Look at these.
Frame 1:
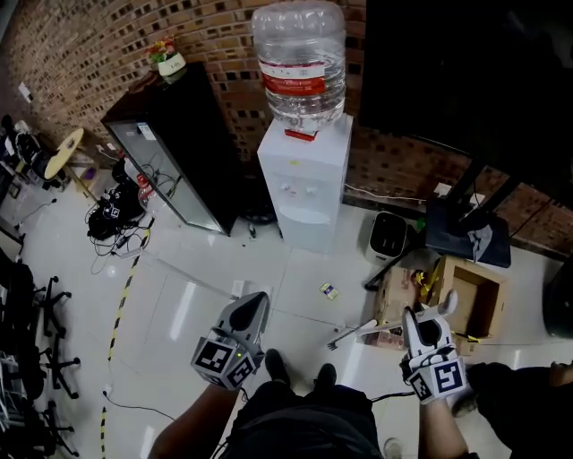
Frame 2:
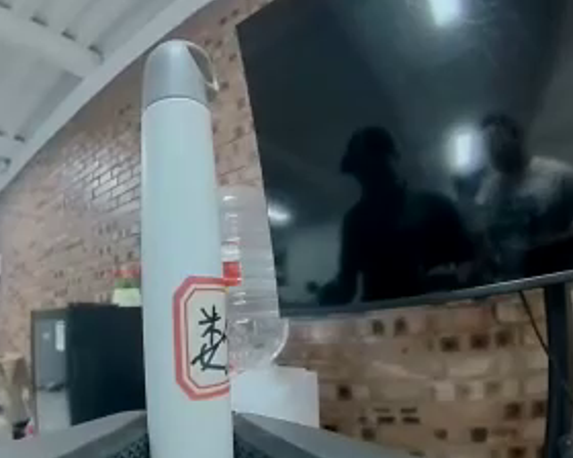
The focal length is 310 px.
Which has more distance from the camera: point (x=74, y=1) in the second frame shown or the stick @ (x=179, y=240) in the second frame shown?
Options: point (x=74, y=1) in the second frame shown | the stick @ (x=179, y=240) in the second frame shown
point (x=74, y=1) in the second frame shown
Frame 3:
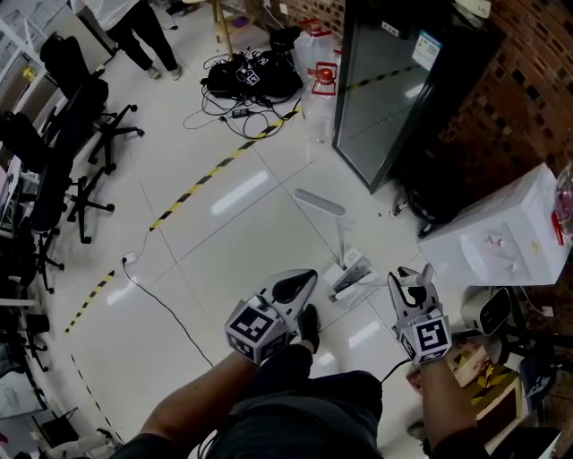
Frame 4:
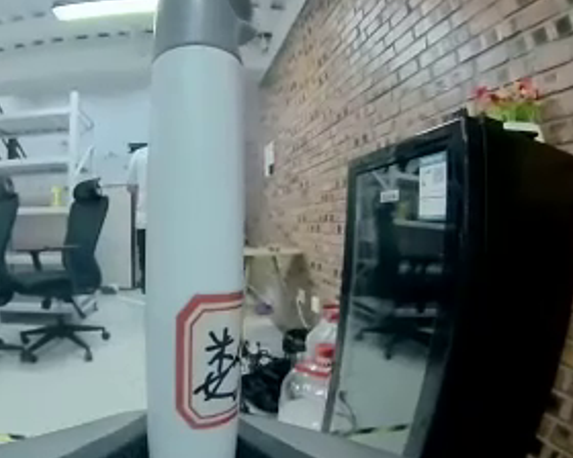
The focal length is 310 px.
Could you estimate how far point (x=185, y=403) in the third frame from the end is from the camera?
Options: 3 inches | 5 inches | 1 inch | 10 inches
3 inches
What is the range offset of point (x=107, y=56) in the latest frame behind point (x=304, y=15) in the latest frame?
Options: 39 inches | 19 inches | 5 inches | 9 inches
19 inches
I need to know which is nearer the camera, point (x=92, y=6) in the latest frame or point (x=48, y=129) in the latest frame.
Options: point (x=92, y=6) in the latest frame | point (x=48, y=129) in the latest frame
point (x=92, y=6) in the latest frame
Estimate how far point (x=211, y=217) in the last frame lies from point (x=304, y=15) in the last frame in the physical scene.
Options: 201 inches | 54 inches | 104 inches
104 inches
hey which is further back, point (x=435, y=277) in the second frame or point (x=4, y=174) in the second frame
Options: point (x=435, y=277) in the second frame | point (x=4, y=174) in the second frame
point (x=4, y=174) in the second frame
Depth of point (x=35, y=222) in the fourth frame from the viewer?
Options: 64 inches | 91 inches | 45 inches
91 inches
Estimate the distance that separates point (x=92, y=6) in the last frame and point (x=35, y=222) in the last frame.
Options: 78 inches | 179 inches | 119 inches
78 inches
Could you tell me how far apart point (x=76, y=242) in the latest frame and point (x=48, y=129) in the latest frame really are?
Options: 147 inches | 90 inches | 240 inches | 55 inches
55 inches
